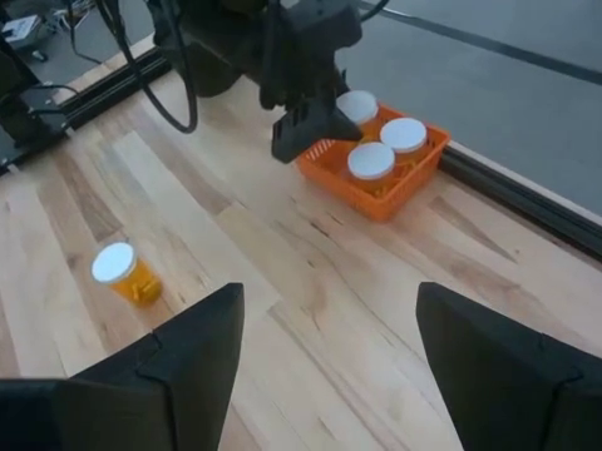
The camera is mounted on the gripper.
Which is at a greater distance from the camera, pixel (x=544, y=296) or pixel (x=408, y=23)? Pixel (x=408, y=23).
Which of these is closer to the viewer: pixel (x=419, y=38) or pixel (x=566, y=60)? Pixel (x=566, y=60).
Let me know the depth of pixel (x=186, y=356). ~2.6in.
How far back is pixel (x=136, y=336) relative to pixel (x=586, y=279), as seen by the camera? ~2.7in.
